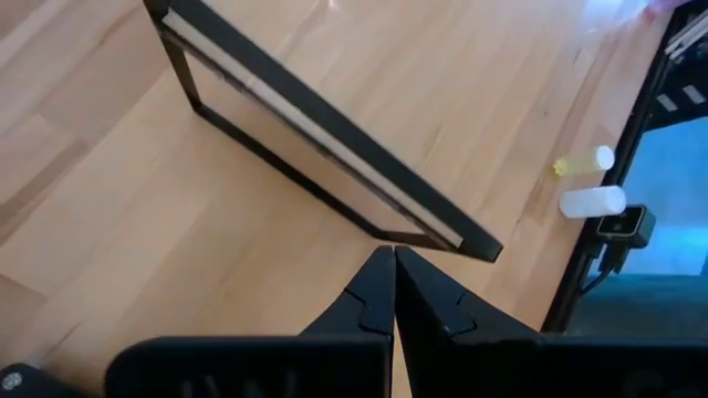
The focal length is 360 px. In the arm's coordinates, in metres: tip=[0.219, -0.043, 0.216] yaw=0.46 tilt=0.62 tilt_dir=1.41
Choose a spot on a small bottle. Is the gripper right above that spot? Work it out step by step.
Small bottle: at (595, 202)
Going straight down, the gripper lands at: (272, 257)
Gap right in the image: about 0.342 m
Gap up in the image: about 0.058 m
Image right, in the arm's axes = (cos(yaw), sin(yaw)) = (cos(0.46), sin(0.46)) = (0.896, 0.444)
Image up, in the arm's axes = (-sin(yaw), cos(yaw)) = (-0.444, 0.896)
Move = gap right * image right + gap up * image up = 0.342 * (0.896, 0.444) + 0.058 * (-0.444, 0.896) = (0.281, 0.204) m
Target = tip + move = (0.219, -0.043) + (0.281, 0.204) = (0.500, 0.161) m
Distance to move = sqrt(0.281^2 + 0.204^2) = 0.347 m
Lined up (within 0.02 m)? 0.347 >= 0.02, so no
